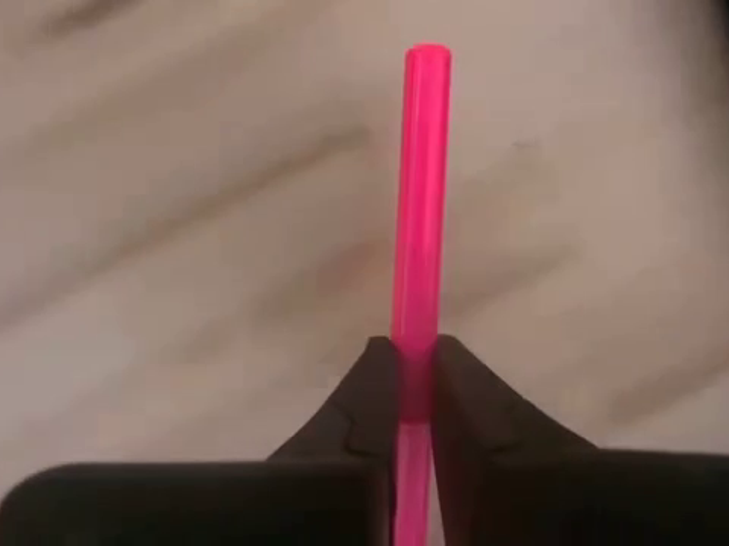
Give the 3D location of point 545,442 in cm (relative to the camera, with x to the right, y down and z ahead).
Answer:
(2.3, 2.1, 6.2)

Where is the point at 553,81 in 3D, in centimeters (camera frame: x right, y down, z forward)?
(4.9, -5.0, 12.8)

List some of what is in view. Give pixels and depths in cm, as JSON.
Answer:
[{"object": "pink marker", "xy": [421, 196], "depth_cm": 9.6}]

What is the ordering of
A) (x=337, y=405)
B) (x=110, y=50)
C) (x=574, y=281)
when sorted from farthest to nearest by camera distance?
(x=574, y=281), (x=110, y=50), (x=337, y=405)

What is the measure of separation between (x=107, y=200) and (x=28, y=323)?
0.039 m

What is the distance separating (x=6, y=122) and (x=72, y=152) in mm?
16

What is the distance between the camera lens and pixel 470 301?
13.7 cm

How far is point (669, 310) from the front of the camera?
144 millimetres

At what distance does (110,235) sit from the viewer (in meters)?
0.123

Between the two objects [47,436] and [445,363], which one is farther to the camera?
[47,436]

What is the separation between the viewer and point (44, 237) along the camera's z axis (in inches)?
4.80

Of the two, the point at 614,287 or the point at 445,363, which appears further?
the point at 614,287

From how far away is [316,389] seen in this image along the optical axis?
0.449 feet

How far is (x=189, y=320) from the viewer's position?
0.130 meters

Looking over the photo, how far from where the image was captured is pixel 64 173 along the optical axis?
0.391 feet

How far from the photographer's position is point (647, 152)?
0.135 metres

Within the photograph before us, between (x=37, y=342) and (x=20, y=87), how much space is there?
6.3 centimetres

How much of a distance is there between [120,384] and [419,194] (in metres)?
0.095
